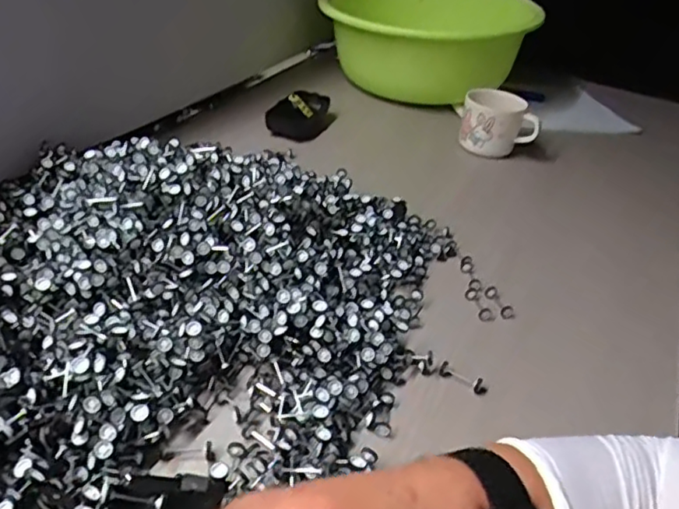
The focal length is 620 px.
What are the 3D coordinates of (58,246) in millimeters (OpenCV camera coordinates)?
(-210, -6, 462)

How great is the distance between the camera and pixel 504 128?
27.00 inches

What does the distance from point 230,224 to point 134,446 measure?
174 mm

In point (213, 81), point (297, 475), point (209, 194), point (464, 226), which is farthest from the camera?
point (213, 81)

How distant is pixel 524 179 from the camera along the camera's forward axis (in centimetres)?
75.5

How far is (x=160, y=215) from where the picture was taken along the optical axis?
48.0 centimetres

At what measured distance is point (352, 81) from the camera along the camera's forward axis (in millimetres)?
860

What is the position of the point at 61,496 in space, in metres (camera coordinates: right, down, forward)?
(-0.133, 0.116, 0.296)

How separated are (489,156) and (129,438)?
528 millimetres

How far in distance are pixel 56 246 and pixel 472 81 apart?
544 millimetres

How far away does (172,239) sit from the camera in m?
0.448

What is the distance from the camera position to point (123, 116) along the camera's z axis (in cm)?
121.7

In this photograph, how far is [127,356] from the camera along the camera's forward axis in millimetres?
376

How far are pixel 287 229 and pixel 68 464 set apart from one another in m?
0.220

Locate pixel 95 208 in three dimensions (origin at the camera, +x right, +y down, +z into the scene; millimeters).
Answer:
(-185, -35, 470)

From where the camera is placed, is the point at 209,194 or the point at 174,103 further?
the point at 174,103

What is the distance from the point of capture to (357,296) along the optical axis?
0.482 metres

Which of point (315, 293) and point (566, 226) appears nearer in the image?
point (315, 293)

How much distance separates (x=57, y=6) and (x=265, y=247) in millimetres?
942

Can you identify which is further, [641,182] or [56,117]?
[56,117]

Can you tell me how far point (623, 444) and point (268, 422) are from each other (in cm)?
19.6

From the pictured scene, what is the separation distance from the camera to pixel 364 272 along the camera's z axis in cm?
48.0

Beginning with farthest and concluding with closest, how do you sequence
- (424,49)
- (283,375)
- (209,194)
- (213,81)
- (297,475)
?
(213,81) → (424,49) → (209,194) → (283,375) → (297,475)
